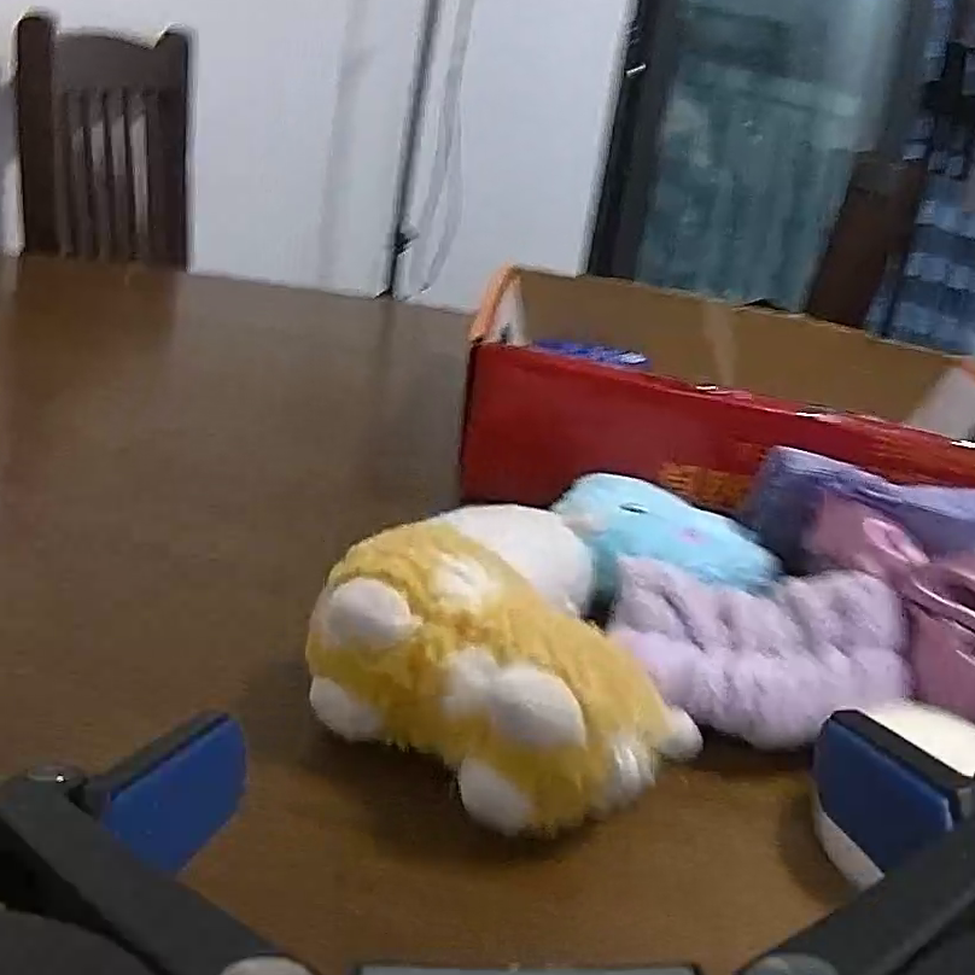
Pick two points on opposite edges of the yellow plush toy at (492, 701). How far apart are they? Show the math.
True size ≈ 9.3 cm
Edge pixels: (330, 576), (625, 803)
Size in pixels = √((625 − 330)² + (803 − 576)²) = 372 px
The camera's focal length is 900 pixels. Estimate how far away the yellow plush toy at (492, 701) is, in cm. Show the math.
Depth = focal length × true size ÷ size in pixels = 900 × 9.3 ÷ 372 = 22.5 cm
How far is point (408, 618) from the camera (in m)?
0.217
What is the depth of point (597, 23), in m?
1.711
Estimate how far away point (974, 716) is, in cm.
25.2
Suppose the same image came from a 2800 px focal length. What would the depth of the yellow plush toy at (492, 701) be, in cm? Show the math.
Depth = focal length × true size ÷ size in pixels = 2800 × 9.3 ÷ 372 = 70.0 cm
